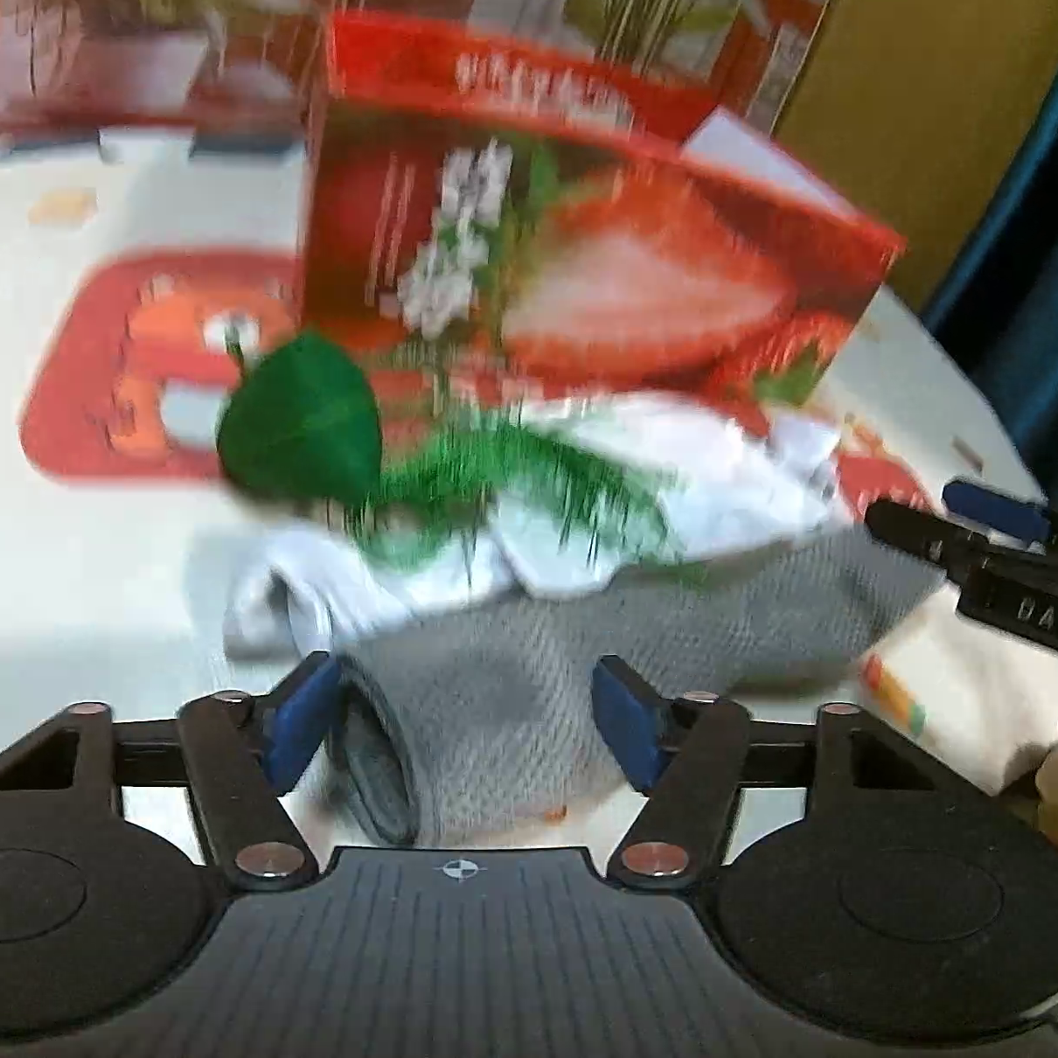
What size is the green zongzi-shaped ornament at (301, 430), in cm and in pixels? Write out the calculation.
True span ≈ 5.4 cm
Edge pixels: (294, 499), (311, 332)
Span in pixels = √((311 - 294)² + (499 - 332)²) = 168 px
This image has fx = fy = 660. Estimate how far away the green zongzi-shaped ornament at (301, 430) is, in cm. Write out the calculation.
Depth = focal length × true span / span in pixels = 660 × 5.4 / 168 = 21.2 cm
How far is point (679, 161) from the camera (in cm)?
22.7
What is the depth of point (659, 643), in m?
0.186
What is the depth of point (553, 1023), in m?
0.039
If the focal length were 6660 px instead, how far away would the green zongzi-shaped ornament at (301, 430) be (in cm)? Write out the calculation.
Depth = focal length × true span / span in pixels = 6660 × 5.4 / 168 = 214.1 cm
